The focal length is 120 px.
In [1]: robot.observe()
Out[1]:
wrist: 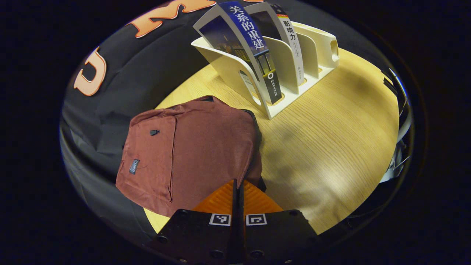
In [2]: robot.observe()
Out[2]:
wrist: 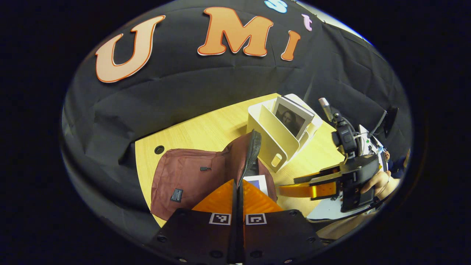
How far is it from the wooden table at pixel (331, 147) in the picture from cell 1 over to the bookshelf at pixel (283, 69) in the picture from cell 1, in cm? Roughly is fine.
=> 18 cm
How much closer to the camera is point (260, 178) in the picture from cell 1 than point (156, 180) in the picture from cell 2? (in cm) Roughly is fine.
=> 8 cm
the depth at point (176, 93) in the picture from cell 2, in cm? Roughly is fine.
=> 45 cm
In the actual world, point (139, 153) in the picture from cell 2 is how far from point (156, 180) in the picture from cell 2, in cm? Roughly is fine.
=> 34 cm
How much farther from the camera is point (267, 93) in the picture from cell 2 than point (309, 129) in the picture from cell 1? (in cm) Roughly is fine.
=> 68 cm
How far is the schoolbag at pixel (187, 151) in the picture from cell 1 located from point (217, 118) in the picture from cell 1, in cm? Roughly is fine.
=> 9 cm
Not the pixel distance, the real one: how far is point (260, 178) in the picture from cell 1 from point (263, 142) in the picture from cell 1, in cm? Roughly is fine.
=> 7 cm
